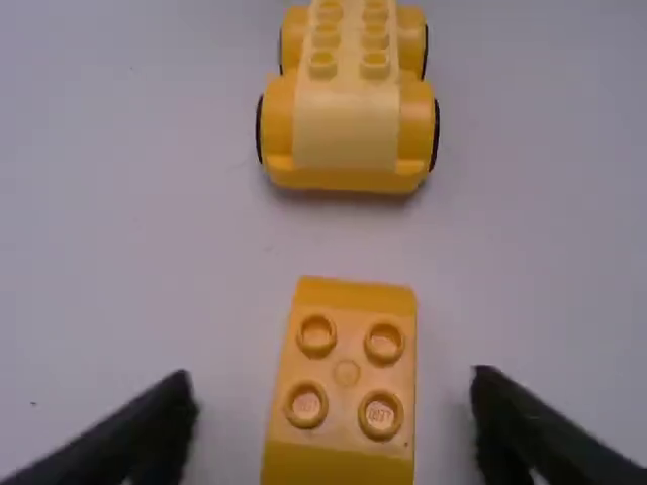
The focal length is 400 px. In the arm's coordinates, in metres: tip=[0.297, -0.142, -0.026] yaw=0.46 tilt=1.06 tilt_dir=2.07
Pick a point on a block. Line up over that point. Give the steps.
Block: pixel (346, 375)
Where the gripper would land: (334, 389)
Gap right in the image ≈ 0.004 m
Gap up in the image ≈ 0.000 m
Image right, in the arm's axes = (cos(yaw), sin(yaw)) = (cos(0.46), sin(0.46)) = (0.896, 0.444)
Image up, in the arm's axes = (-sin(yaw), cos(yaw)) = (-0.444, 0.896)
Move = gap right * image right + gap up * image up = 0.004 * (0.896, 0.444) + 0.000 * (-0.444, 0.896) = (0.004, 0.002) m
Goal = tip + move = (0.297, -0.142) + (0.004, 0.002) = (0.301, -0.140) m
Distance to move = sqrt(0.004^2 + 0.002^2) = 0.004 m
Lined up before the move (within 0.02 m)? 0.004 < 0.02, so yes
